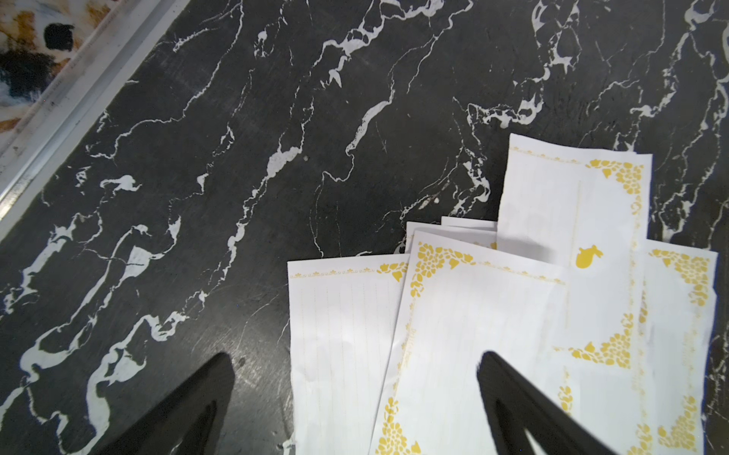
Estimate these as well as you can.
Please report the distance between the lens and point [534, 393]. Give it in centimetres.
7.2
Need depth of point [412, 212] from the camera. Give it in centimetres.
18.3
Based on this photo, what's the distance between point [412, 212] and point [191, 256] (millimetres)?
150
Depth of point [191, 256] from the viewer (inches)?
6.5
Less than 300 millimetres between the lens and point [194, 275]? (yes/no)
Yes.
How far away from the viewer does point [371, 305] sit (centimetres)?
17.3
